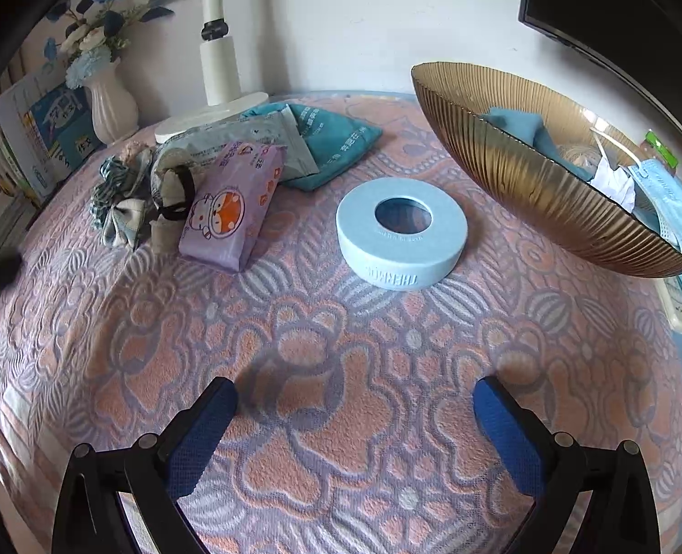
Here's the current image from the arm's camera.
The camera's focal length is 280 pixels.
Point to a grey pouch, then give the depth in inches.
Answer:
(261,137), 6.9 inches
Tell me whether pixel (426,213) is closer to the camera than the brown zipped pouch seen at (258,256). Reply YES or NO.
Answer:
No brown zipped pouch in view.
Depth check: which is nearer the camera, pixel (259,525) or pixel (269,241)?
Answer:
Pixel (259,525).
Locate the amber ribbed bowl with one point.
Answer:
(532,182)
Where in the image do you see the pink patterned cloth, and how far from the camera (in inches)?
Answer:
(351,364), 4.5 inches
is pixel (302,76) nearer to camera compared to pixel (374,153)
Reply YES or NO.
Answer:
NO.
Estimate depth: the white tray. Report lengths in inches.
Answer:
Not in the image.
